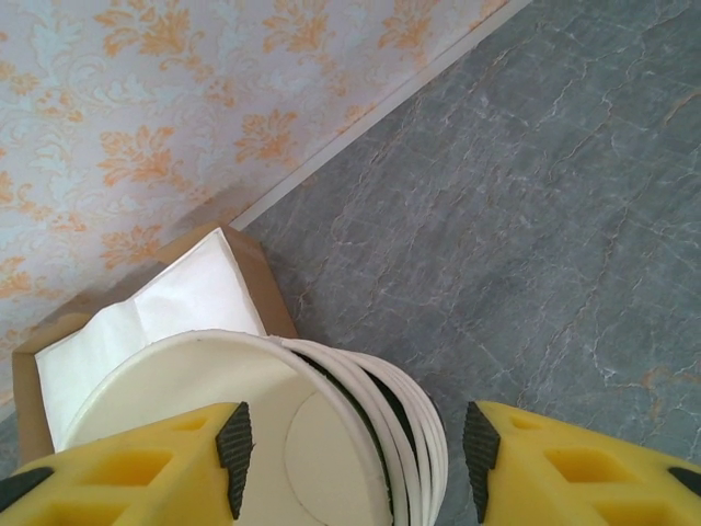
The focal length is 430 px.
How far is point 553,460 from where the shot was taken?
7.0 centimetres

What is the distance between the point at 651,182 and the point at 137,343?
375mm

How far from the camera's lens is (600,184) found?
0.284 meters

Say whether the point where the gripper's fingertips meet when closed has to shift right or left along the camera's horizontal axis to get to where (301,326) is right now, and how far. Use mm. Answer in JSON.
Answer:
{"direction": "left", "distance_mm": 41}

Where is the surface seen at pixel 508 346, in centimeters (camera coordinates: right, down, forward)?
(10.0, 5.7, 27.6)

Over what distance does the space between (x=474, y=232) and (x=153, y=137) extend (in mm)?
229

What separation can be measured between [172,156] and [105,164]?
4.3 cm

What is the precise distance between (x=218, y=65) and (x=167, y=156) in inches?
2.98

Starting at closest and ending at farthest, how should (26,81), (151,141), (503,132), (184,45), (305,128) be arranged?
(26,81) → (184,45) → (151,141) → (503,132) → (305,128)

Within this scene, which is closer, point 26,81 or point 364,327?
point 26,81

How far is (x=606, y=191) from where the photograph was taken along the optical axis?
0.282m

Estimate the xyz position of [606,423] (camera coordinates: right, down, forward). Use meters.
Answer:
(0.147, 0.096, 0.249)

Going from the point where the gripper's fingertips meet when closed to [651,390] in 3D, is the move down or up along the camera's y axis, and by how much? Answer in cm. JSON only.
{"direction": "down", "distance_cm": 4.1}

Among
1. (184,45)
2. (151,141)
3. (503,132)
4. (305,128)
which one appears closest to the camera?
(184,45)

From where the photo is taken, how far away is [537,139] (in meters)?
0.306

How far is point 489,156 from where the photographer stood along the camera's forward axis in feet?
1.030

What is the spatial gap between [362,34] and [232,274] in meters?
0.198

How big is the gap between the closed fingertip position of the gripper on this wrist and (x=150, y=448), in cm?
4.1

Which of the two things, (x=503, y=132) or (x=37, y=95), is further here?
(x=503, y=132)

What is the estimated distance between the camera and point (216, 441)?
0.074 meters

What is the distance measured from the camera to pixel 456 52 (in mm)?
348

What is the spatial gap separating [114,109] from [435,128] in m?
0.222

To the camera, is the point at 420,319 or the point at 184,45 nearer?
the point at 184,45

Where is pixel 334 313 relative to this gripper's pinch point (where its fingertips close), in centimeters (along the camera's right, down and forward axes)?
(-1.6, 0.5, 22.7)

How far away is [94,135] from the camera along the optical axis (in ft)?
0.863

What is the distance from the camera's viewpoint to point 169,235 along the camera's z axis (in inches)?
14.35

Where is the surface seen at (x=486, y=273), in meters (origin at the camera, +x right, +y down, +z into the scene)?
(0.090, 0.010, 0.293)
